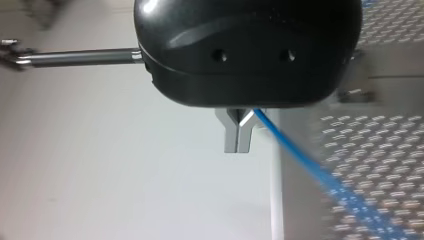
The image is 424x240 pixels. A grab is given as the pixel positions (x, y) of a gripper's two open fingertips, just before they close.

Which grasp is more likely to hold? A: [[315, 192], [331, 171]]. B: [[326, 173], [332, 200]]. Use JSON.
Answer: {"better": "A", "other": "slips"}

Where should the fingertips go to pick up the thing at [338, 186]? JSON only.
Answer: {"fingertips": [[320, 197], [337, 176]]}

